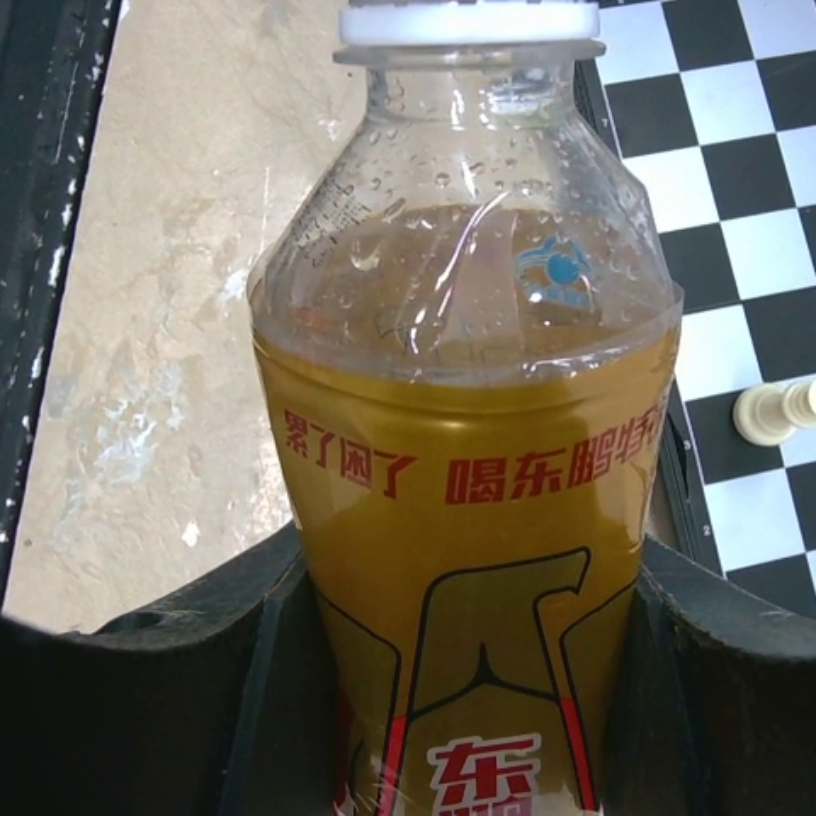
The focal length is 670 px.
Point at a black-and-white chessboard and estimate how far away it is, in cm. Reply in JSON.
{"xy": [811, 143], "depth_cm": 29.2}
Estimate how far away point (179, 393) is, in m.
0.285
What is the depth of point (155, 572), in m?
0.276
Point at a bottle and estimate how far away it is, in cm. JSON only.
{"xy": [468, 305], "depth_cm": 6.8}
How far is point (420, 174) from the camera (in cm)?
7.2
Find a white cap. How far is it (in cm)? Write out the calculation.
Pixel: (388, 26)
Opposite edges: (340, 23), (599, 23)
Size in pixels = 599 − 340 = 259 px
True size ≈ 2.8 cm
Distance = focal length × true size ÷ size in pixels = 670 × 2.8 ÷ 259 = 7.2 cm
